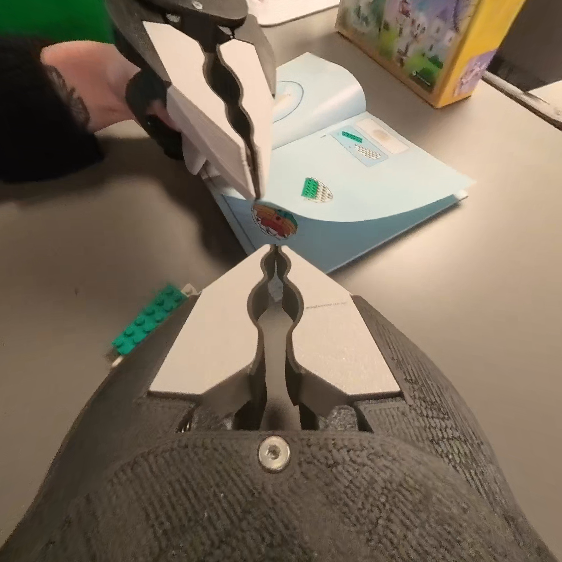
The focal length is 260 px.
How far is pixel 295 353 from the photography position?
0.076m

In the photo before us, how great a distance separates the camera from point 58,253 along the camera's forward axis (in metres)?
0.195

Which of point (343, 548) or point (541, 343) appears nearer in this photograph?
point (343, 548)

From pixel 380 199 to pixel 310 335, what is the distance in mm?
160

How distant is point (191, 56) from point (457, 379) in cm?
22.2

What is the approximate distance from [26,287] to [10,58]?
16.3 centimetres

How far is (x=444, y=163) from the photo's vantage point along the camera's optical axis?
21.7cm

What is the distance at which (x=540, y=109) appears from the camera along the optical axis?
241 millimetres

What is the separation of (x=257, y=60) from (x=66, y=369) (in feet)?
0.710

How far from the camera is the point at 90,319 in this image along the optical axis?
0.562ft

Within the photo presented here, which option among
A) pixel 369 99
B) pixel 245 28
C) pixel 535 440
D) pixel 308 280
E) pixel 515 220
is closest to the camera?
pixel 308 280

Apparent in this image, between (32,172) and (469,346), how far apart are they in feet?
1.124

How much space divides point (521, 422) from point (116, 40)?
0.279 metres

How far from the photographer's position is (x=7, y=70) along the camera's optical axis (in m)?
0.176

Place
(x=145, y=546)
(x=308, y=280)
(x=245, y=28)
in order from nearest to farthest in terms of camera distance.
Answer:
(x=145, y=546) < (x=308, y=280) < (x=245, y=28)

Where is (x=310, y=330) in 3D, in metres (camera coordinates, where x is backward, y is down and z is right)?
(-0.083, 0.015, 0.009)

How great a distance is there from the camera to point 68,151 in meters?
0.209

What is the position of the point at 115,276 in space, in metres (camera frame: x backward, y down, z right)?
(-0.184, -0.004, -0.117)

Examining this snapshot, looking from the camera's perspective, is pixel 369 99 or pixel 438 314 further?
pixel 369 99

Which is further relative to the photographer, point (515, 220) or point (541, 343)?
point (515, 220)

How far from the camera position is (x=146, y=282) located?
0.181 m

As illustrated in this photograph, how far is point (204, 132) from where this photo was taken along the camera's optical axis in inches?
4.91

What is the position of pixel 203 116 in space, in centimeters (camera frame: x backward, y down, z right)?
(-12.3, -7.9, -3.7)
